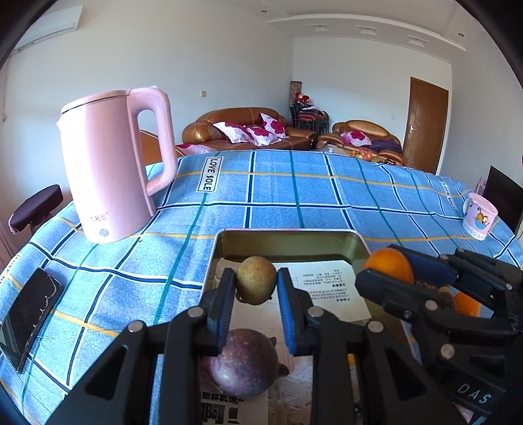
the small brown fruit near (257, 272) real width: 2 centimeters
